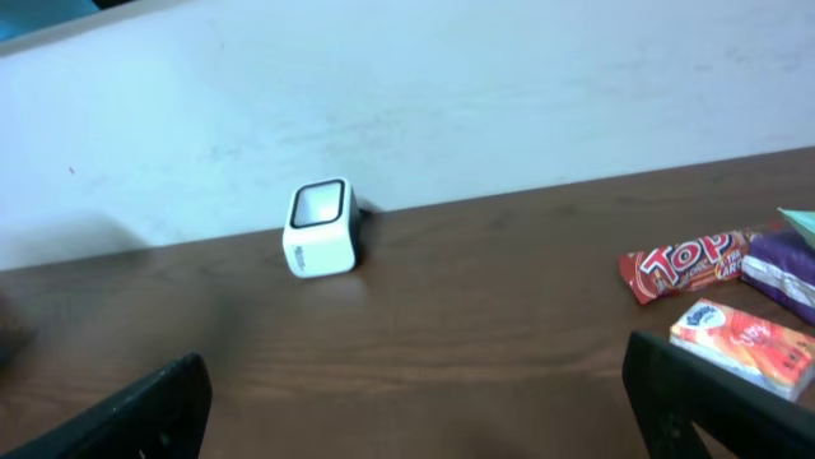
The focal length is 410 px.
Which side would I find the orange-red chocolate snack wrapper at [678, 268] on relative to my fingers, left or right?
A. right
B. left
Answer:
A. right
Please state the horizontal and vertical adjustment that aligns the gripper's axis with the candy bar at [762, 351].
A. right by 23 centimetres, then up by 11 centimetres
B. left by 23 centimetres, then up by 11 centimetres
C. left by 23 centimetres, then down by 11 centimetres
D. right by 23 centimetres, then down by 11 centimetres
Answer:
D. right by 23 centimetres, then down by 11 centimetres
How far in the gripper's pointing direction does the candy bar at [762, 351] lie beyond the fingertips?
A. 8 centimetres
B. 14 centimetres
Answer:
B. 14 centimetres
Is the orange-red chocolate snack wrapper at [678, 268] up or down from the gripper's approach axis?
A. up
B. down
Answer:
B. down
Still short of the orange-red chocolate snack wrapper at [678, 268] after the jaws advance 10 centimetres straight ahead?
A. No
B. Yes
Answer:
B. Yes
